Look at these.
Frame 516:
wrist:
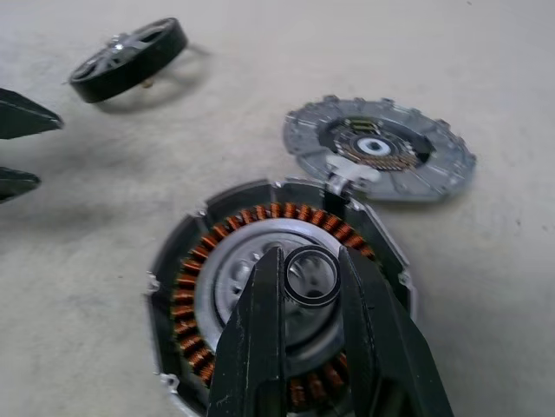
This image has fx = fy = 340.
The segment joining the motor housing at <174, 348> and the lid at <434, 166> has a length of 12.7 centimeters.
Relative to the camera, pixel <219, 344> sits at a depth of 6.7 centimeters.
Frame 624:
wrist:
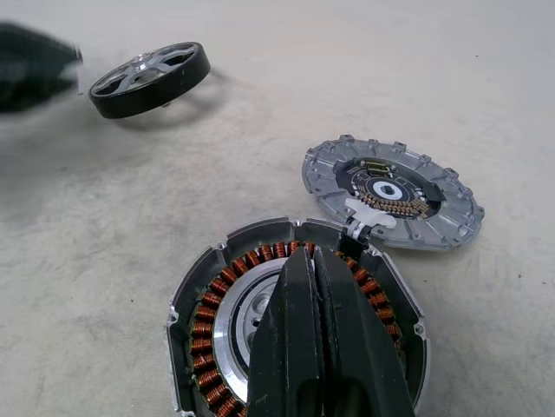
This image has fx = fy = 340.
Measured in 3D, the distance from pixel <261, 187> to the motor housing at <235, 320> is 8.1 centimeters.
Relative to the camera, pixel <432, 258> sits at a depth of 15.3 centimeters.
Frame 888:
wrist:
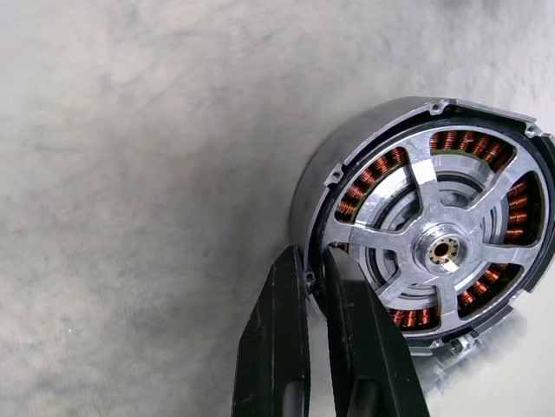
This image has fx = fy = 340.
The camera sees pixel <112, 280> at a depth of 9.5 centimeters.
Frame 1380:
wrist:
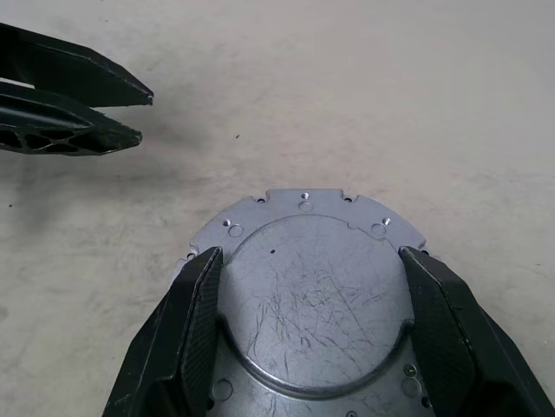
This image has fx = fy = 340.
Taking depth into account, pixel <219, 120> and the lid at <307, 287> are 11.8 centimeters apart.
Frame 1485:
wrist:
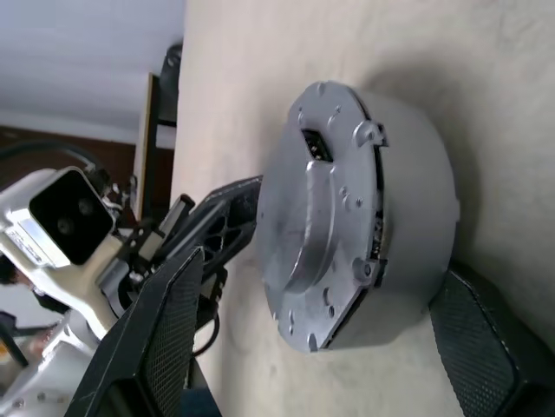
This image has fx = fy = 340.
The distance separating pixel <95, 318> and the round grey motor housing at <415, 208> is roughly 14.7 centimeters.
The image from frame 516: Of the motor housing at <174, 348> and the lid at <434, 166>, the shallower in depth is the motor housing.
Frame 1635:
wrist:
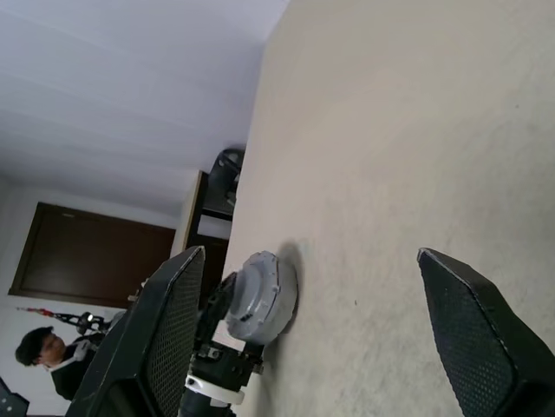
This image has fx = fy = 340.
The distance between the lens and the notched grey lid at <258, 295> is 30.9 centimeters.
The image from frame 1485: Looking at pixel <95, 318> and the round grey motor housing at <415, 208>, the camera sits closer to the round grey motor housing at <415, 208>.
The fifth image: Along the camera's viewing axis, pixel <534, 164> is 7.7 centimeters out.
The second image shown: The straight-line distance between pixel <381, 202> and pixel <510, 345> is 7.4 centimeters.
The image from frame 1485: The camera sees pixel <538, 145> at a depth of 7.7 centimeters.
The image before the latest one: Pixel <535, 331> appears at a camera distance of 7.9 centimeters.
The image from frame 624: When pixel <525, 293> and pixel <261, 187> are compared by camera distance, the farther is pixel <261, 187>.
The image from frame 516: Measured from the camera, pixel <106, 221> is 16.0 centimeters away.
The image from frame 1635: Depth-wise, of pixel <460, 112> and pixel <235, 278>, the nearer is pixel <460, 112>.
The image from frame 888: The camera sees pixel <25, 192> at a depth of 8.2 centimeters.
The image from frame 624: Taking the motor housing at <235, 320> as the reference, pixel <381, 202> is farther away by 4.1 centimeters.
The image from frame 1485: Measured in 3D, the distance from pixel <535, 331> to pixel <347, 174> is 5.7 centimeters.
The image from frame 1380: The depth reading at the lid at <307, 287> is 9.8 centimeters.
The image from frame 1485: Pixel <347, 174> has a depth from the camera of 8.4 centimeters.
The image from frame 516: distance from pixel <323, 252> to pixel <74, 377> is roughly 9.7 centimeters
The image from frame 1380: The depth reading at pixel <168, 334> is 6.8 centimeters.
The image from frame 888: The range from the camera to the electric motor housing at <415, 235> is 10.1 centimeters.
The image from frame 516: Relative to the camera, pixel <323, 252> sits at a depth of 10.3 centimeters.
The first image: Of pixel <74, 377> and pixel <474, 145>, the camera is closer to pixel <74, 377>.
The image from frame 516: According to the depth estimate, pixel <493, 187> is 15.2 centimeters from the camera.
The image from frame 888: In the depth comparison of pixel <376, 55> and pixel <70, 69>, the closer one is pixel <70, 69>.
